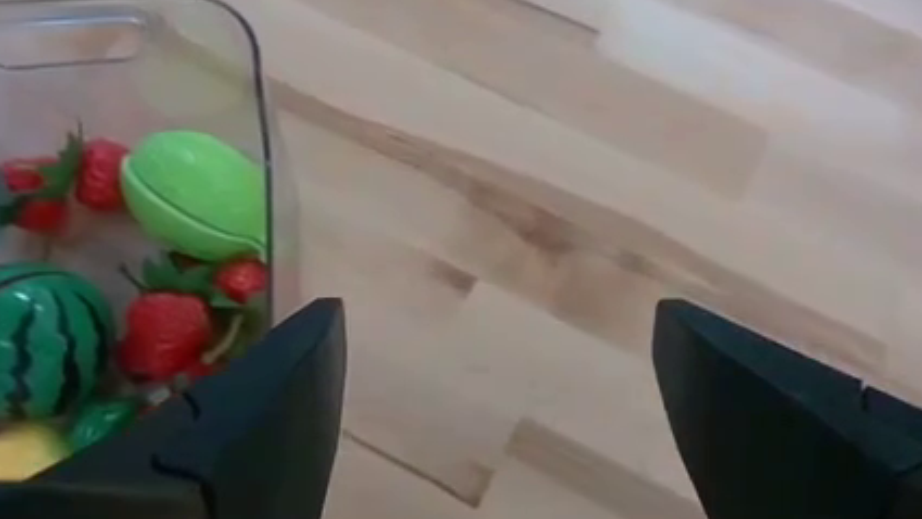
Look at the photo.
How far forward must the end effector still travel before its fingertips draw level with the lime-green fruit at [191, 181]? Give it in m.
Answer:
That'd be 0.179 m.
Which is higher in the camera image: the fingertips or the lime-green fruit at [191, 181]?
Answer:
The lime-green fruit at [191, 181] is higher in the camera image.
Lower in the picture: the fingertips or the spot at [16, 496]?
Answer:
The spot at [16, 496] is lower in the picture.
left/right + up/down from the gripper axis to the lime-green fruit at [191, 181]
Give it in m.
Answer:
It's 0.118 m left and 0.037 m down.
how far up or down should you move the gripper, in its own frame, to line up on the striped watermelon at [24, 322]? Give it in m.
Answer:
It's 0.076 m down in the gripper's frame.
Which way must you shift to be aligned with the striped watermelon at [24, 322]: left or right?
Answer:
The striped watermelon at [24, 322]? left.
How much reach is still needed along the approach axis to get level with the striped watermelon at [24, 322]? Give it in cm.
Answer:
Close to 13.1 cm.
